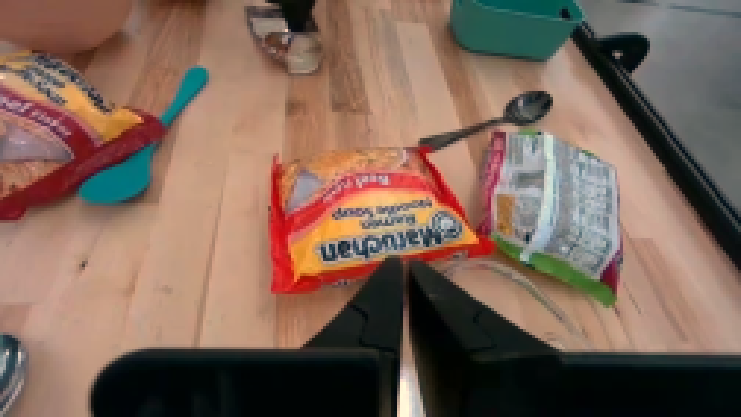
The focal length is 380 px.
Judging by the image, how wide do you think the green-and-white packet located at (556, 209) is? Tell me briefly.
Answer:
Probably around 0.118 m.
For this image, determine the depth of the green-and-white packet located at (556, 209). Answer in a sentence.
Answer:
It's 0.276 m away.
